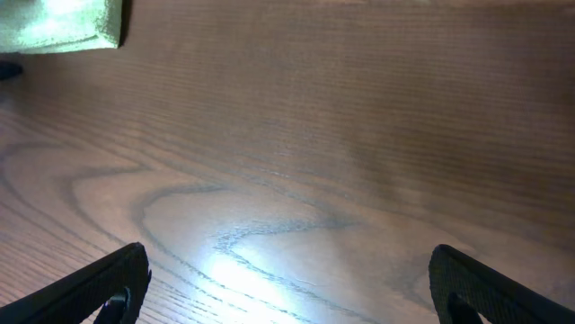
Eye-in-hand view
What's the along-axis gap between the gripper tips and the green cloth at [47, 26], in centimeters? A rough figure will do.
25 cm in the pointing direction.
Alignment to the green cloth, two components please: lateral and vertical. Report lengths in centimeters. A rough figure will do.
Roughly 25 cm to the left and 7 cm up.
